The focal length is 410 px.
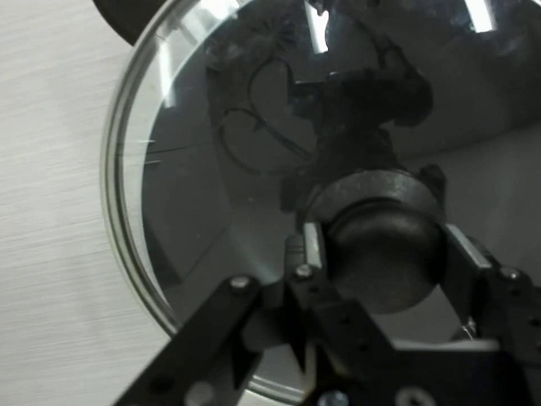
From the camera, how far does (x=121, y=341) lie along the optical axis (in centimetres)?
39.0

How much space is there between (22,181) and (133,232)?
0.683ft

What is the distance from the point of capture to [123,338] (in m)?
0.39

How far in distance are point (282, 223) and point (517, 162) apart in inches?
4.24

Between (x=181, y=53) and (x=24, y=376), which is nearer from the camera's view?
(x=181, y=53)

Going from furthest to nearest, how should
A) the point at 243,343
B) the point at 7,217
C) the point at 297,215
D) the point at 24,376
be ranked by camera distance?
the point at 24,376, the point at 7,217, the point at 297,215, the point at 243,343

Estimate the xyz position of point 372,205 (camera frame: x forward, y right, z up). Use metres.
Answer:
(0.142, 0.035, -0.001)

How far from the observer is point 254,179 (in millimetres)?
187

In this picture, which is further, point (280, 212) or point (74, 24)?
point (74, 24)

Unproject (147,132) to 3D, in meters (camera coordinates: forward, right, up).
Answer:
(0.187, -0.054, 0.031)

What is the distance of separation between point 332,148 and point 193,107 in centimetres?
6.2

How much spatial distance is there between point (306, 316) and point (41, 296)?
1.187ft

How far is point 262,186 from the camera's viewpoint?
18.8 cm

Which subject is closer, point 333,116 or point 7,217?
point 333,116

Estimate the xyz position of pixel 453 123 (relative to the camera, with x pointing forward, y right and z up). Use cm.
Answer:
(17.0, 7.7, 3.4)

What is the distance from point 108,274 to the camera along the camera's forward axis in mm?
371

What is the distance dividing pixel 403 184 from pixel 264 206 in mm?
68

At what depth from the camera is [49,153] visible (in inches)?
13.68

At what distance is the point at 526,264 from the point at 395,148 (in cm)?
8.5

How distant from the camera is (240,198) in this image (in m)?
0.19

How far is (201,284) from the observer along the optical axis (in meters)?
0.21

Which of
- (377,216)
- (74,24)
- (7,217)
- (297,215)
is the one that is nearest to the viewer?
(377,216)

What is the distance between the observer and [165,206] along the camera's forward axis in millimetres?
199
